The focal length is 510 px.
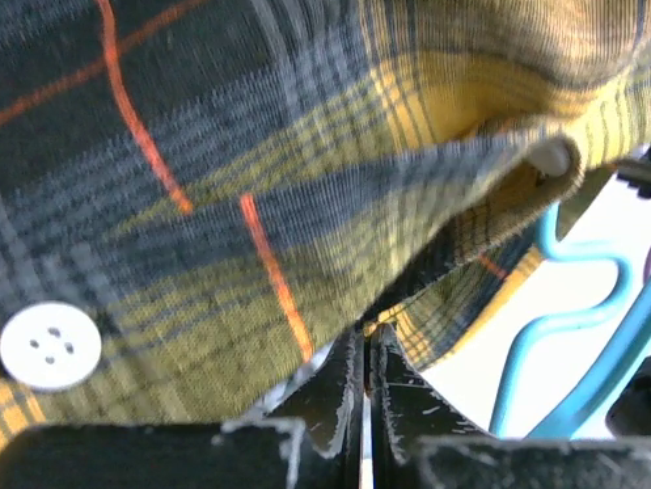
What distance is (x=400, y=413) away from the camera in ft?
0.264

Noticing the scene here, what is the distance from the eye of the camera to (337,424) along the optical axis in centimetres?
7.6

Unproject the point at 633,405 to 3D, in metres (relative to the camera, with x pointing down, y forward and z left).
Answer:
(0.083, 0.246, -0.158)

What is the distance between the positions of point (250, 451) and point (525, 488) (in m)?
0.017

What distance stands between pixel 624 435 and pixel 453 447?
0.037 feet

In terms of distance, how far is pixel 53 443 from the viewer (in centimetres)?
3.5

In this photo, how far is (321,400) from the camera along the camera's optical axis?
0.287 ft

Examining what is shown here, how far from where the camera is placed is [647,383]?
244 millimetres

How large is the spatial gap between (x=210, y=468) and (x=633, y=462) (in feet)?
0.088

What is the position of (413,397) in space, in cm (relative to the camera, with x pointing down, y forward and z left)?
(2.7, 8.8, -1.5)

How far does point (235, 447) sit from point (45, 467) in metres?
0.012

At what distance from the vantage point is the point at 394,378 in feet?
0.321

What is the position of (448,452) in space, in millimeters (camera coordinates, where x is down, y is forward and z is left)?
(13, 32, -8)

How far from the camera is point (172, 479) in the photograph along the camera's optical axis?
3.2cm

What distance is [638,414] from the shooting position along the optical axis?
0.792ft

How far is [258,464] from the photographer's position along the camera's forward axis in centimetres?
3.2
